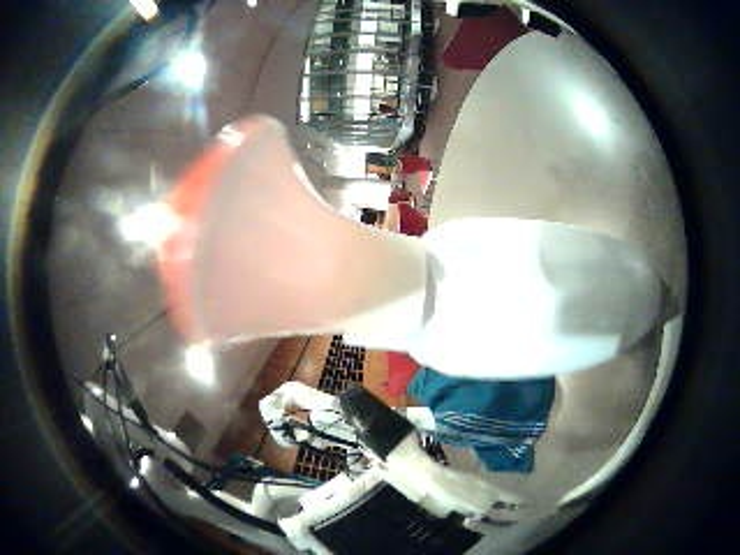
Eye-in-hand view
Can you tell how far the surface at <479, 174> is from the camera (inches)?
roughly 13.1 inches
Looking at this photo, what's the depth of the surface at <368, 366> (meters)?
roughly 3.574 meters
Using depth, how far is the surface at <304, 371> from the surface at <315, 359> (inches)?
roughly 14.9 inches
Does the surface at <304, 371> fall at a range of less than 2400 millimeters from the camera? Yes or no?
no
